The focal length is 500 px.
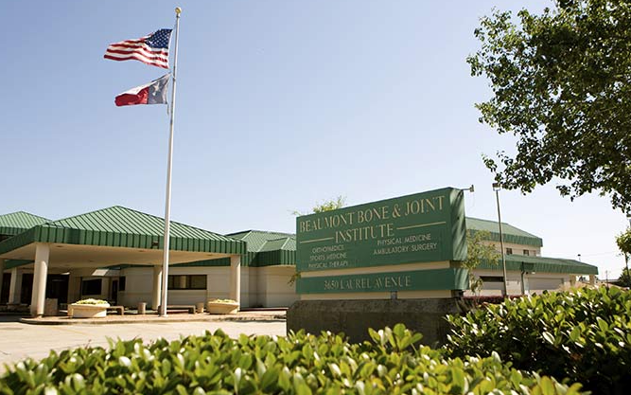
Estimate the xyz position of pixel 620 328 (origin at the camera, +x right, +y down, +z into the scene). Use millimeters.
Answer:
(2574, 1104, 4280)

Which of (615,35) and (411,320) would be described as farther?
(615,35)

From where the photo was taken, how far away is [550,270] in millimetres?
56340

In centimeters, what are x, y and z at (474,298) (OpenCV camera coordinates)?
(284, 181, 902)

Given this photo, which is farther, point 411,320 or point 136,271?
point 136,271

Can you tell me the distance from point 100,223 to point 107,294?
26131 millimetres

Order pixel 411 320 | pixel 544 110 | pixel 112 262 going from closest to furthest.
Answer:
pixel 411 320
pixel 544 110
pixel 112 262

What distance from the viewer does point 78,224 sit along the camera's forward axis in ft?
77.5

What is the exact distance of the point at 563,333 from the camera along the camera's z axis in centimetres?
452

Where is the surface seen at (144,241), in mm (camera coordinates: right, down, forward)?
(-8626, 2193, 25148)

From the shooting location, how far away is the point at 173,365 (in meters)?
2.78

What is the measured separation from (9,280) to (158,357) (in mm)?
50437

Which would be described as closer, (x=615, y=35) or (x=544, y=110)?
(x=615, y=35)

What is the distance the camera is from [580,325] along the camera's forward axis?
4.40 m

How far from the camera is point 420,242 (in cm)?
942

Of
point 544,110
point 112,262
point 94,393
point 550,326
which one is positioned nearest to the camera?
point 94,393

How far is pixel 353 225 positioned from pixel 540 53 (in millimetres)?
7316

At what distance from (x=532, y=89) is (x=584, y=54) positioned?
2173 mm

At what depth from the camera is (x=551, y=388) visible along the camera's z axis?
2462mm

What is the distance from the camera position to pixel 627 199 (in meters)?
15.5

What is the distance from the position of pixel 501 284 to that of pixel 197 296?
29228mm

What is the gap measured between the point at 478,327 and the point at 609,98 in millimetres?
10756

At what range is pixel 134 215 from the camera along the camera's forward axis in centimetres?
2743
